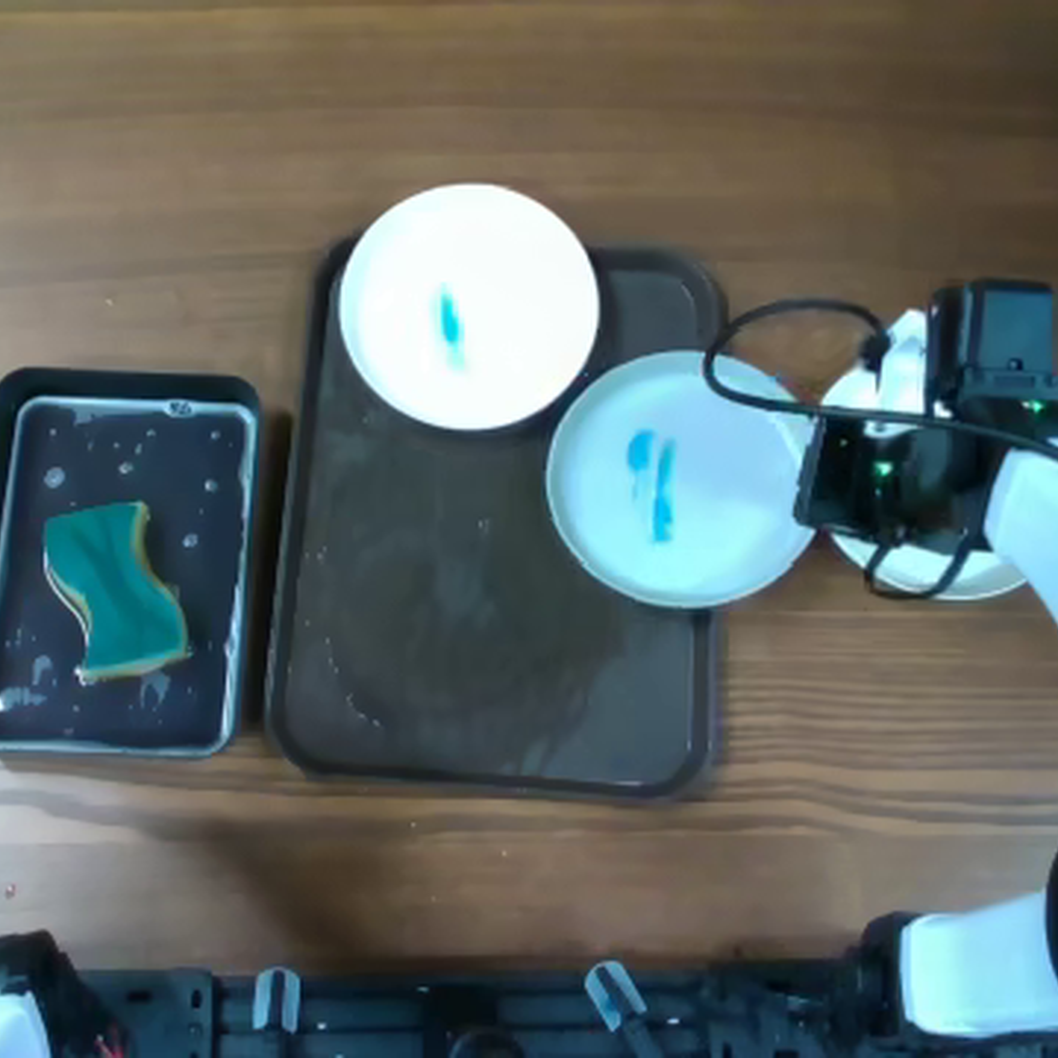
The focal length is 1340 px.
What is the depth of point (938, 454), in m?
0.656
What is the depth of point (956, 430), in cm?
64.2
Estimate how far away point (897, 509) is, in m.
0.763
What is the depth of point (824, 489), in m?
0.798
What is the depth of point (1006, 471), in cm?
61.0
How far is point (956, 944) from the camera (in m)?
0.636
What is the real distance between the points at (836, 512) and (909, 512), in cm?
5.2
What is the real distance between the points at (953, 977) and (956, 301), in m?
0.345
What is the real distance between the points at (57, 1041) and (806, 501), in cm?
51.9
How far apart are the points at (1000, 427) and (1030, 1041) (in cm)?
31.3
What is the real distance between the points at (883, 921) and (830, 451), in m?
0.269
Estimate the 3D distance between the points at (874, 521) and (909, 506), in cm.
4.9
